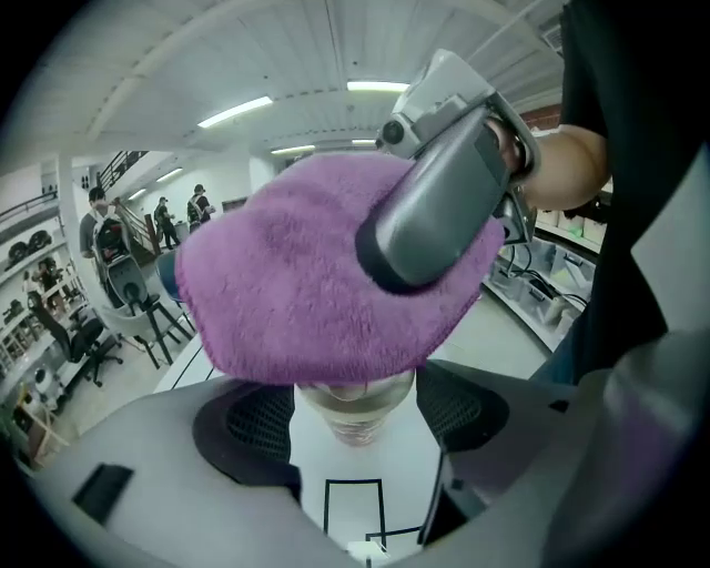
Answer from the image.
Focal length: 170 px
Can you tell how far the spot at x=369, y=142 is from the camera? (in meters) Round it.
approx. 3.97m
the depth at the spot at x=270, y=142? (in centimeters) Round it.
approx. 384cm
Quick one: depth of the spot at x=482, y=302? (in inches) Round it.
approx. 72in
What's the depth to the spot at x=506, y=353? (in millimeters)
approx. 1167mm
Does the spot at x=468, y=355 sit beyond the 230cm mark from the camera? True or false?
false
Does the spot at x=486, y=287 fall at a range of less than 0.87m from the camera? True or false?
false
